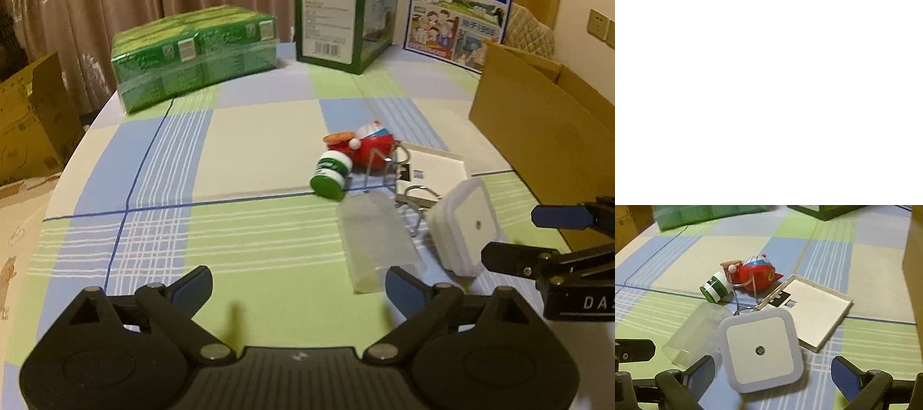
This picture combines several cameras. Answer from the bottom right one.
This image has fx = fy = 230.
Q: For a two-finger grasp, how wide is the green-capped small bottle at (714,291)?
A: Approximately 3.5 centimeters.
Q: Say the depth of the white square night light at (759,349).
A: Approximately 18.7 centimeters.
